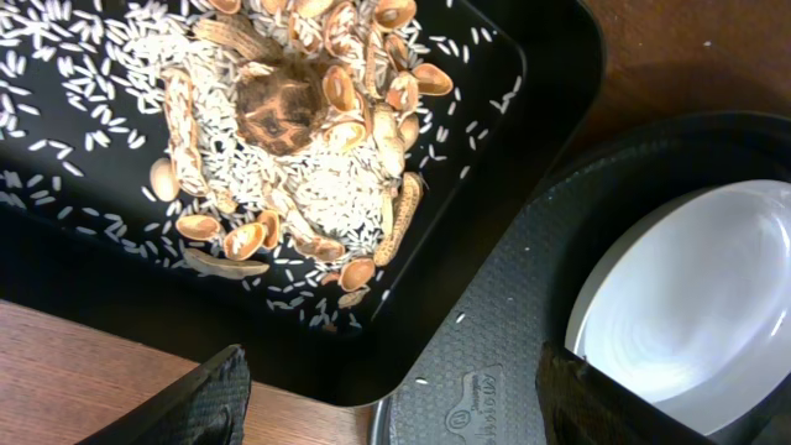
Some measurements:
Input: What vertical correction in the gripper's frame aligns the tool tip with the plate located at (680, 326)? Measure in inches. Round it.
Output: down: 4 inches
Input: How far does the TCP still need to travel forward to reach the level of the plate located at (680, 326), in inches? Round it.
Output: 5 inches
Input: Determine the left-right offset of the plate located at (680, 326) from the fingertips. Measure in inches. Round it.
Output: right: 7 inches
